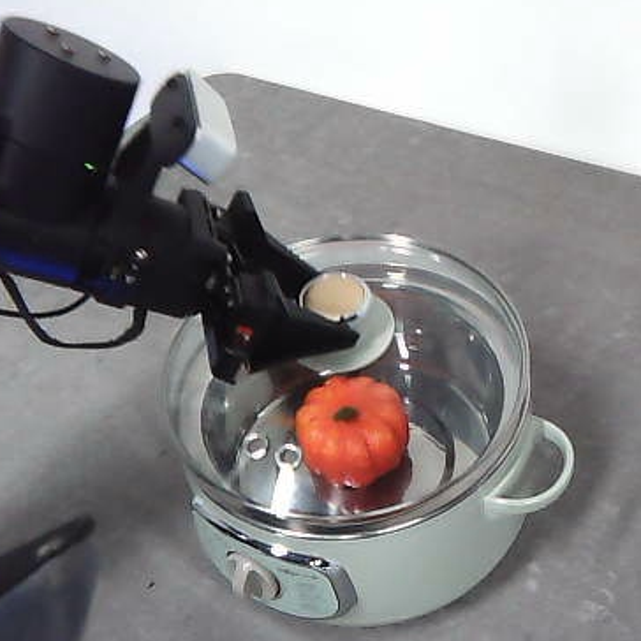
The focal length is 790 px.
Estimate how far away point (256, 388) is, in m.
0.60
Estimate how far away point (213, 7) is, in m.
1.03
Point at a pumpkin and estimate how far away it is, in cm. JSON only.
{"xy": [351, 430], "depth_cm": 53.5}
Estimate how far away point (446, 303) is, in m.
0.56
